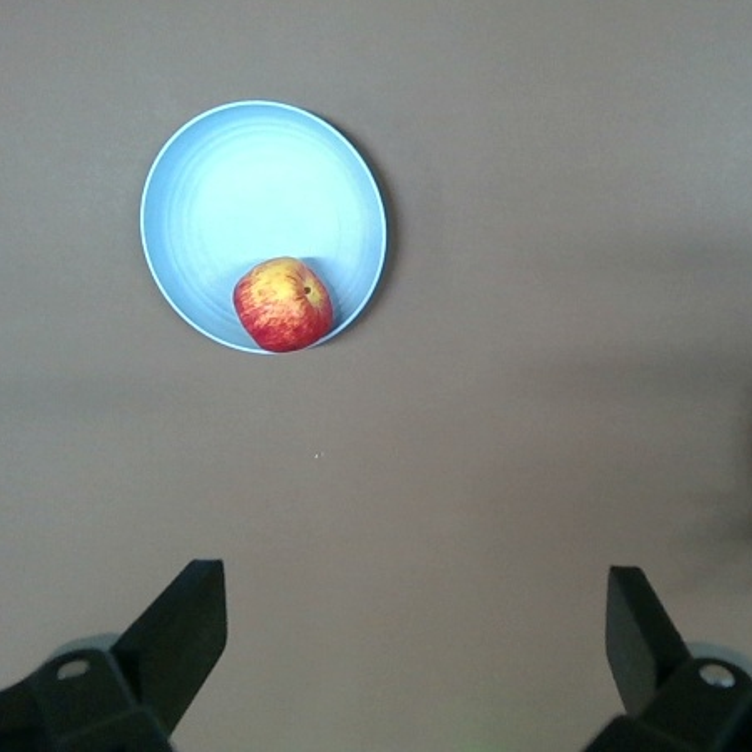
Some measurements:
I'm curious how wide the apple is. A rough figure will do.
About 3 in across.

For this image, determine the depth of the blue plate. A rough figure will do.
Roughly 21 in.

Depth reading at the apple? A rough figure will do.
Roughly 19 in from the viewpoint.

